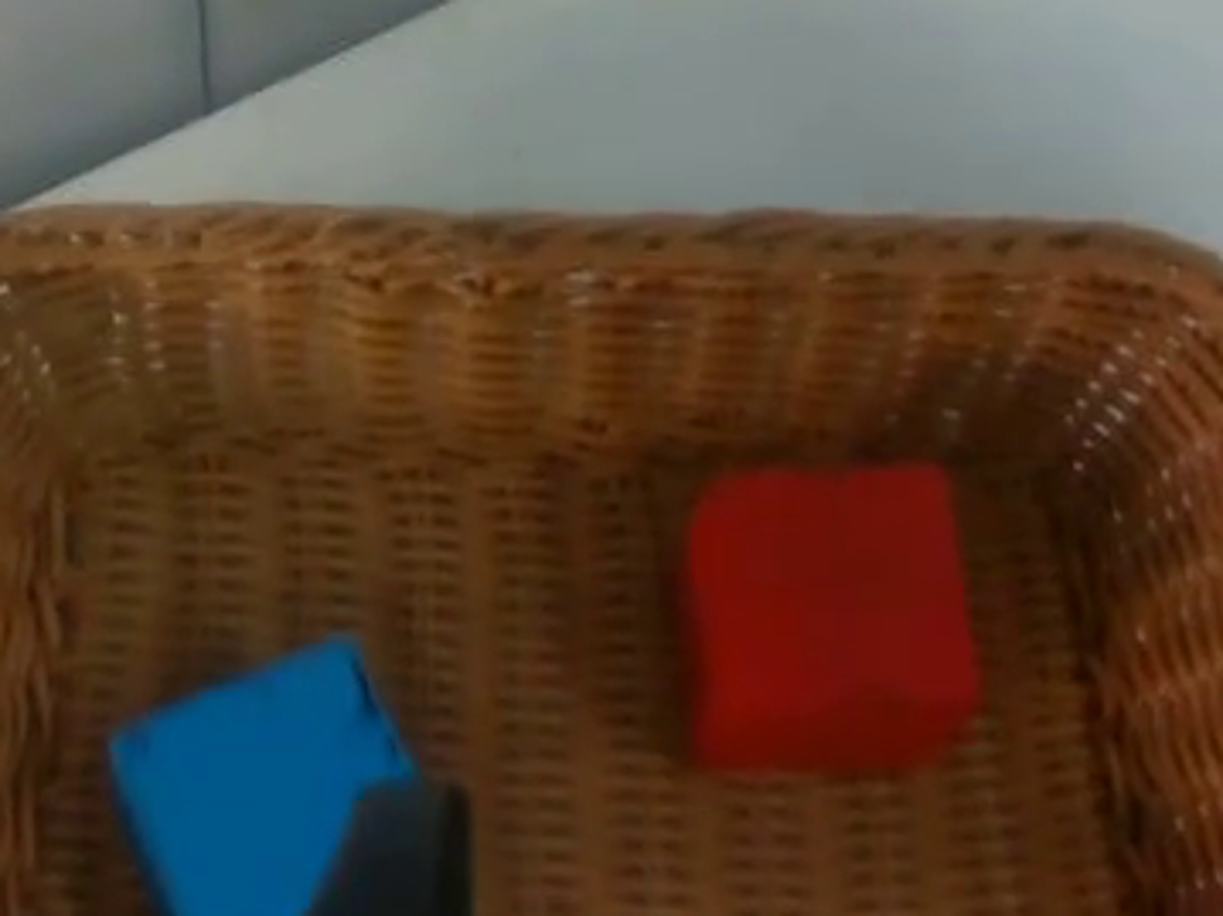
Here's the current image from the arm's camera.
Q1. Is it wrong to say the red cube at (822,573) isn't to the right of the blue cube at (240,778)? Format: JSON
A1. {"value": "yes"}

Q2. To tow the blue cube at (240,778) farther from the red cube at (822,573), which way should the robot drag it, right or left? Format: JSON
A2. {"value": "left"}

Q3. If someone blew on the basket at (172,444) from the side facing away from the middle of the photo, which way would it drift in the image, right or left? Format: JSON
A3. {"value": "right"}

